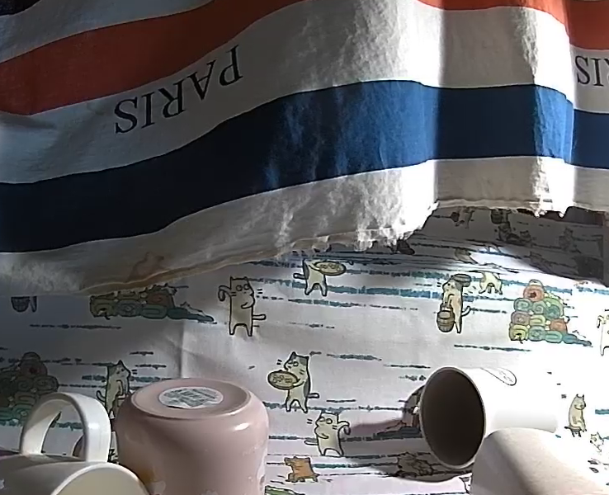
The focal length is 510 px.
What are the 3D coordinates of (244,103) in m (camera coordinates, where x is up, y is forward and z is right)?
(0.106, 0.356, -0.040)

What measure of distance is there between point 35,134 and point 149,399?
0.904 ft

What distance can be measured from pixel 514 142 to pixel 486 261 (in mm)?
170

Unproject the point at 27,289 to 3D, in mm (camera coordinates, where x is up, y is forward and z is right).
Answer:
(-24, 344, -208)

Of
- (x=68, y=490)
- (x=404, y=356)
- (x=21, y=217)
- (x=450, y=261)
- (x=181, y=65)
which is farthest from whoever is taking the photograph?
(x=450, y=261)

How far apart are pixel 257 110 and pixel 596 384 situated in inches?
16.97

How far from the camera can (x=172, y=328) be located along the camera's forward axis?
427 mm

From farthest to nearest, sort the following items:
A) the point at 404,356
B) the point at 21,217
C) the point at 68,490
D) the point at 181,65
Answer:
the point at 404,356 > the point at 181,65 > the point at 21,217 > the point at 68,490

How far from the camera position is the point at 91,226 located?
0.367m

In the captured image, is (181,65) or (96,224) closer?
(96,224)

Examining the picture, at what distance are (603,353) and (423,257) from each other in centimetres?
22.7

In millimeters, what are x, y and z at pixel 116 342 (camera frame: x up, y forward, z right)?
(-80, 417, -164)

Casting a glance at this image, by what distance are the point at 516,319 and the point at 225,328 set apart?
0.281 metres

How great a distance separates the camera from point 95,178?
38.2 cm

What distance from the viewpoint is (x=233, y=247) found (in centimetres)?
34.9

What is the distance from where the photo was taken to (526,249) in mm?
593

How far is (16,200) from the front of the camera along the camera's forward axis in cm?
36.3

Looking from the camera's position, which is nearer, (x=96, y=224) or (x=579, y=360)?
(x=96, y=224)

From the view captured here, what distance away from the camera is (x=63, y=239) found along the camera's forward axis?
361 millimetres

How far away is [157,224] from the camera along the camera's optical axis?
0.365 meters

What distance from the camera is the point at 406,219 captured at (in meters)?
0.363

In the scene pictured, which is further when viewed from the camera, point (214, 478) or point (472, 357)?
point (472, 357)

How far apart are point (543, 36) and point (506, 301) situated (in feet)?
0.847
